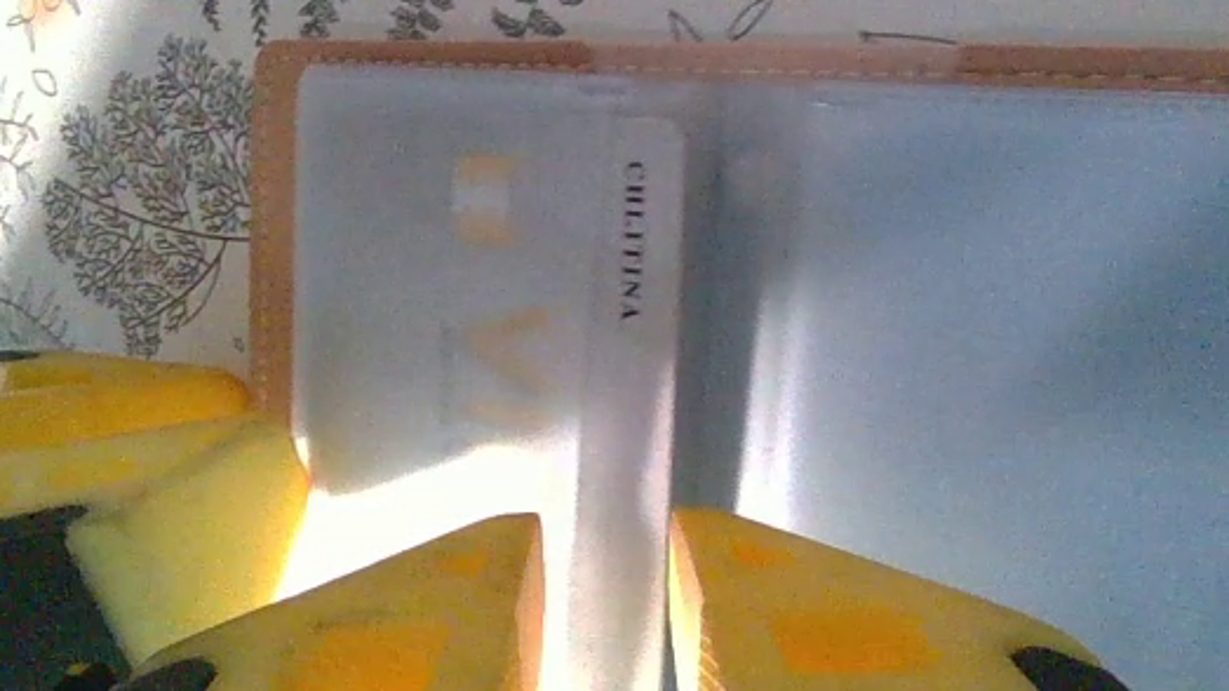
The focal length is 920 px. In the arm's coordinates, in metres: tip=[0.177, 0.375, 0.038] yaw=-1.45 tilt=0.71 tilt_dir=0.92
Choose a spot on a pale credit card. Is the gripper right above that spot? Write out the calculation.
Pale credit card: pixel (621, 356)
Where the gripper would land: (668, 525)
Error right in the image: about -0.006 m
Error up in the image: about 0.020 m
Image right, in the arm's axes = (cos(yaw), sin(yaw)) = (cos(-1.45), sin(-1.45)) = (0.121, -0.993)
Image up, in the arm's axes = (-sin(yaw), cos(yaw)) = (0.993, 0.121)
Move = error right * image right + error up * image up = -0.006 * (0.121, -0.993) + 0.020 * (0.993, 0.121) = (0.019, 0.008) m
Target = tip + move = (0.177, 0.375) + (0.019, 0.008) = (0.196, 0.383) m
Length of the move = sqrt(0.019^2 + 0.008^2) = 0.021 m
Lined up (within 0.02 m)? 0.021 >= 0.02, so no
